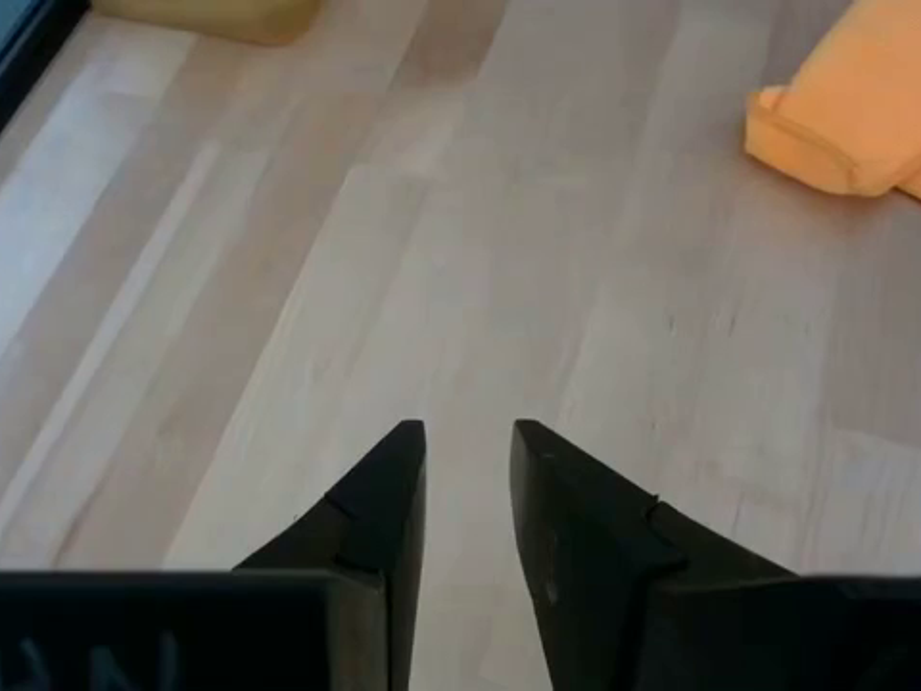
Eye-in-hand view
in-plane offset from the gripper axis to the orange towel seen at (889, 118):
19 cm to the right, 6 cm up
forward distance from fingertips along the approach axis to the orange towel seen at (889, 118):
18 cm
